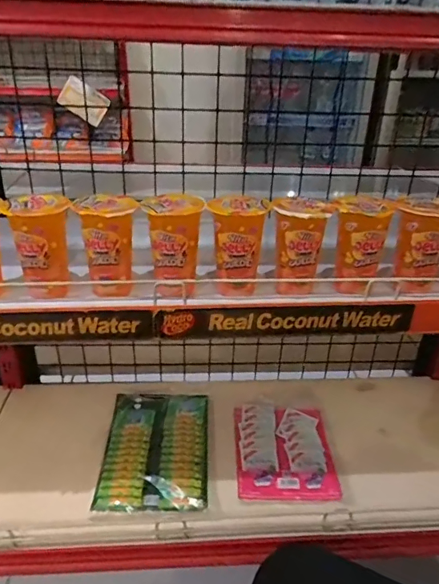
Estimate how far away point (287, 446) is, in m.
0.80
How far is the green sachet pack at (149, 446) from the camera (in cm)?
80.4
